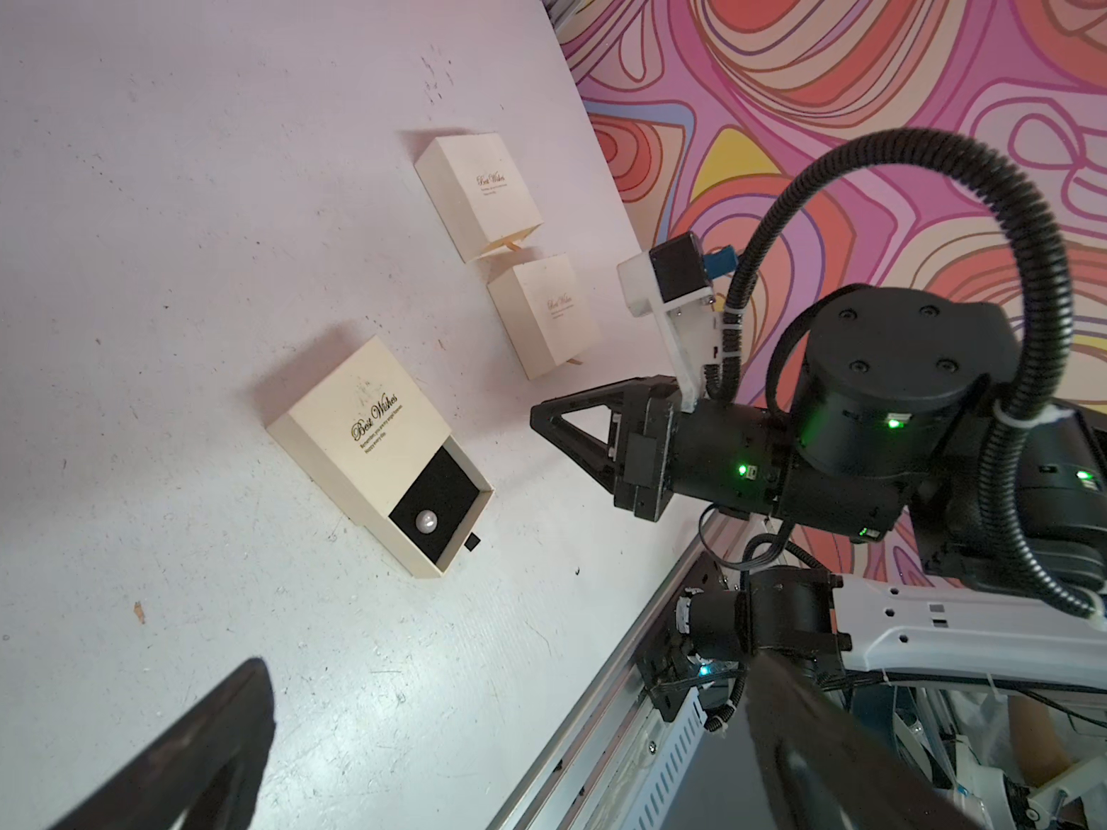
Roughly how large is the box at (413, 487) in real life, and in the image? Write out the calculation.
Physical span ≈ 13.4 cm
Edges: (321, 381), (464, 545)
Span in pixels = √((464 - 321)² + (545 - 381)²) = 218 px
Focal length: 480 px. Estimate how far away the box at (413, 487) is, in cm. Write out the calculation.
Distance from the camera = focal length × physical span / span in pixels = 480 × 13.4 / 218 = 29.5 cm
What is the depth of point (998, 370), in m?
0.176
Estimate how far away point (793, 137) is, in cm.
58.2
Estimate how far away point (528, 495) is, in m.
0.405
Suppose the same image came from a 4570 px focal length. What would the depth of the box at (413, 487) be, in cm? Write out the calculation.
Distance from the camera = focal length × physical span / span in pixels = 4570 × 13.4 / 218 = 280.9 cm
